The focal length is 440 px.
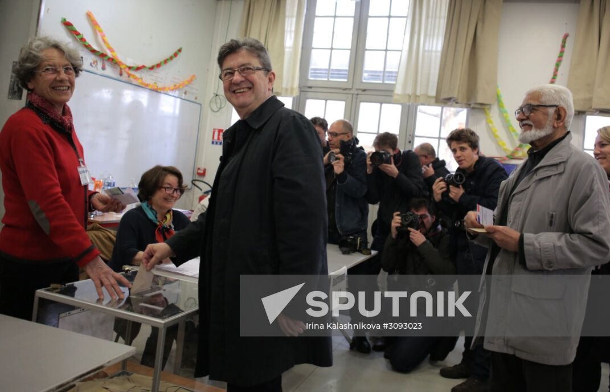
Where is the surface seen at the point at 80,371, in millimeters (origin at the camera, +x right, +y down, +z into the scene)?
(-472, 368, 934)

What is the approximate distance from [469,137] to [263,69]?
1760mm

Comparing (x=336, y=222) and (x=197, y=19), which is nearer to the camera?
(x=336, y=222)

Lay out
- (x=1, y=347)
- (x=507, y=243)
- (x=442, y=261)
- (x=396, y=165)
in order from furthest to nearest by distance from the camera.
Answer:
(x=396, y=165), (x=442, y=261), (x=507, y=243), (x=1, y=347)

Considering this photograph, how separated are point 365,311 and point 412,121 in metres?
2.22

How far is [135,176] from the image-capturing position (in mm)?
4332

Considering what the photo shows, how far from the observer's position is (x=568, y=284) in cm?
144

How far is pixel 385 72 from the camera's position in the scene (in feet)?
15.5

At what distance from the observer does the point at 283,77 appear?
480 centimetres

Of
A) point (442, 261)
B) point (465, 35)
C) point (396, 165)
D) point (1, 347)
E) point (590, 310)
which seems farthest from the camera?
point (465, 35)

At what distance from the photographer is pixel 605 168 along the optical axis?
2287 millimetres

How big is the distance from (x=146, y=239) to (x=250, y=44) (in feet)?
4.00

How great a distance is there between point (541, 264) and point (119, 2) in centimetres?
399

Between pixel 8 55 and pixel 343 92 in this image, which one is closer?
pixel 8 55

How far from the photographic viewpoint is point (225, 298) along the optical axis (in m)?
1.13

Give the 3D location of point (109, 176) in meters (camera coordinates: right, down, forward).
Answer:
(-1.76, -0.17, 4.00)

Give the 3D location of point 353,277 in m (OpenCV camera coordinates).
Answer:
(0.33, 0.56, 3.05)

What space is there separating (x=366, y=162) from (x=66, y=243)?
211 cm

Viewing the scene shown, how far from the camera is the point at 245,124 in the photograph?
123cm

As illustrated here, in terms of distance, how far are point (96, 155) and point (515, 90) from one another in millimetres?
3872

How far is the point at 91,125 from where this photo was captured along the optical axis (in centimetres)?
377

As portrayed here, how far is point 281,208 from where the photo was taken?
1.08 m
